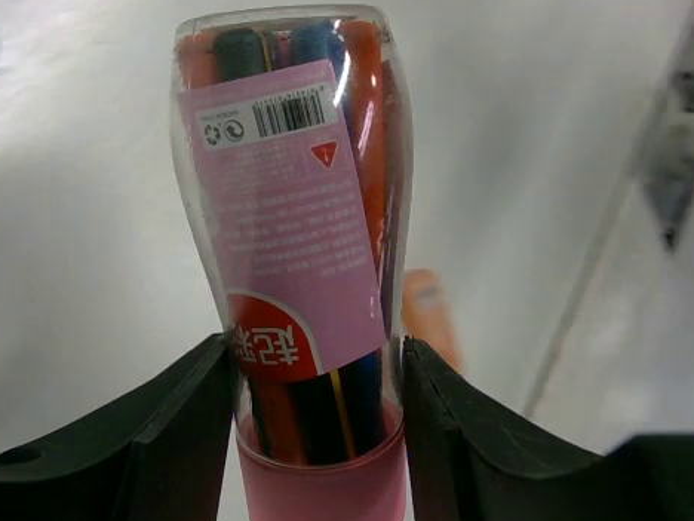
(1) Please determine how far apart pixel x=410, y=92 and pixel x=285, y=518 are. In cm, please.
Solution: 25.4 cm
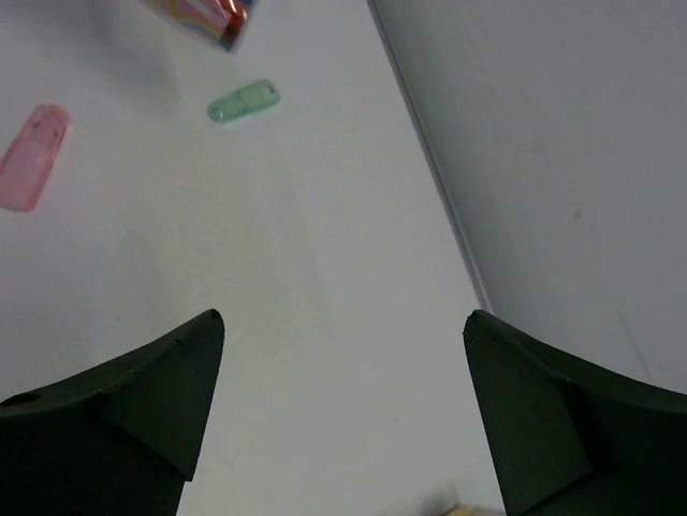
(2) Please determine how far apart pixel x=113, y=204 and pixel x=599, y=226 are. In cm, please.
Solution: 54.1 cm
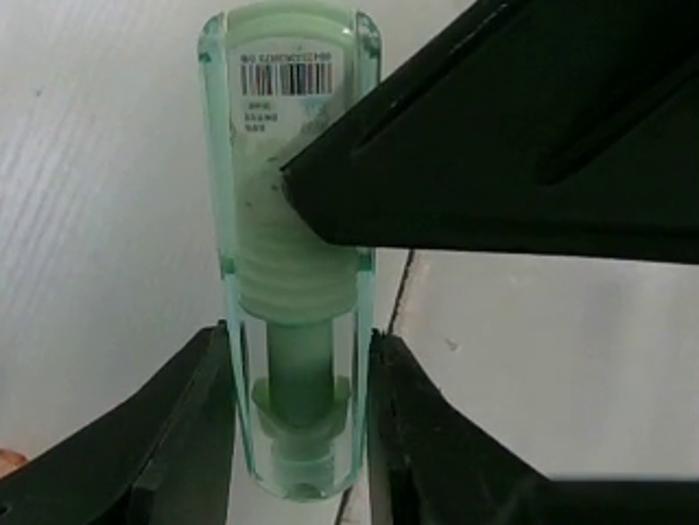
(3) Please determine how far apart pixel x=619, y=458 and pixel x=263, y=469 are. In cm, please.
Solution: 48.4 cm
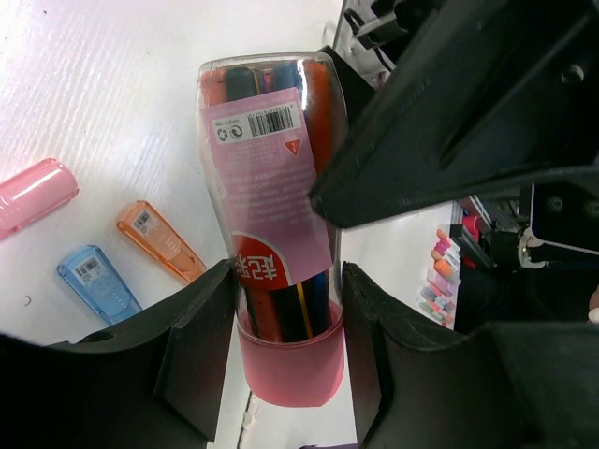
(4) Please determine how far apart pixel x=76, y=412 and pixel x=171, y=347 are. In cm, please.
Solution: 2.6 cm
